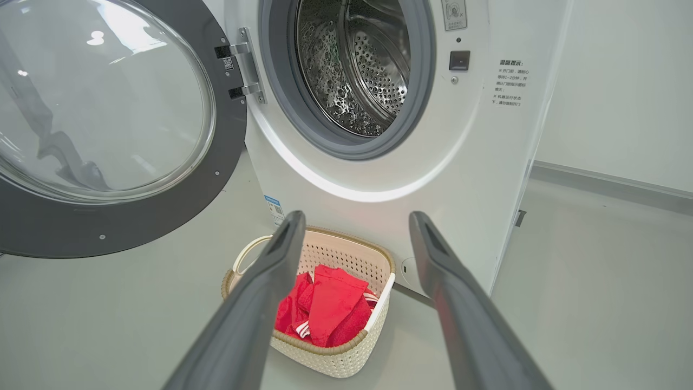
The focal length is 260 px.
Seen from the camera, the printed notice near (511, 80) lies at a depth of 26 cm.
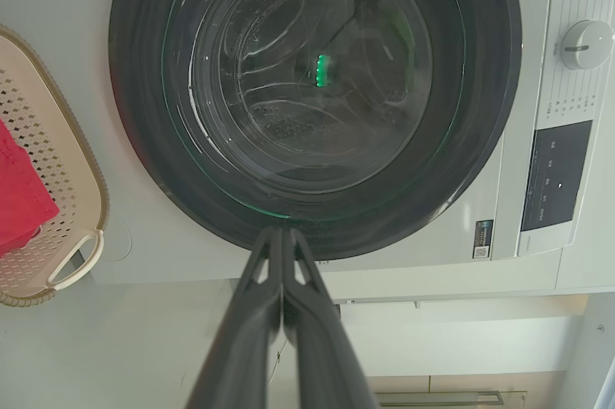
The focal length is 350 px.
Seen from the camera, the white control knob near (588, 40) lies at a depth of 40 cm.
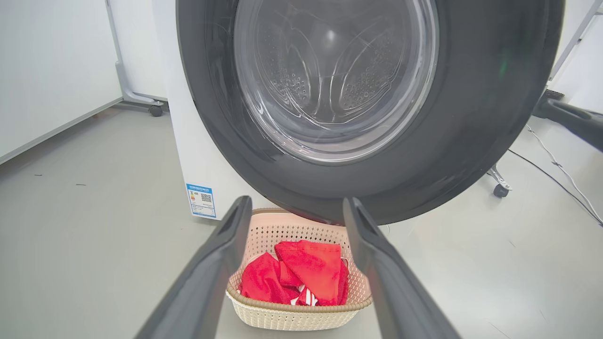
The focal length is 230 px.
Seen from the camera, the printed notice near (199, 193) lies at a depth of 57 cm.
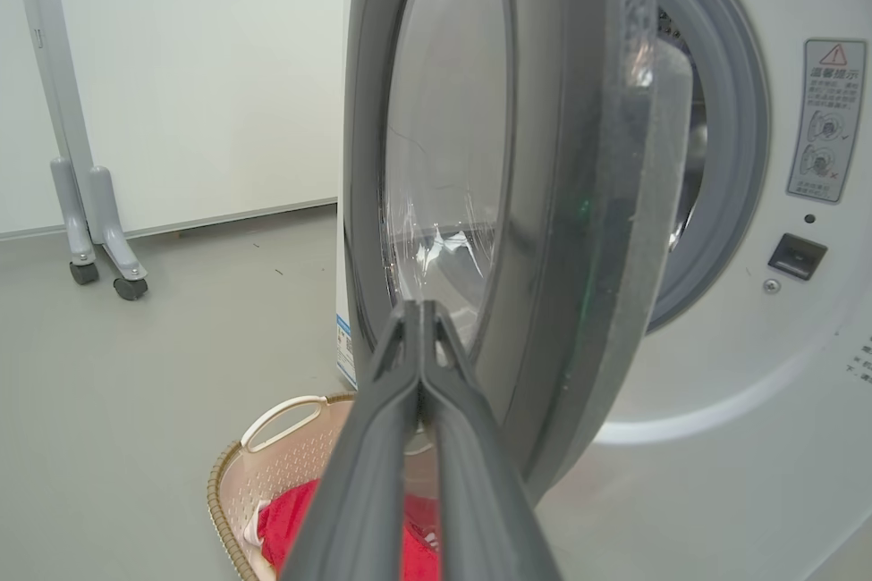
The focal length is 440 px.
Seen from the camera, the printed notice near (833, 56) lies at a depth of 19 cm.
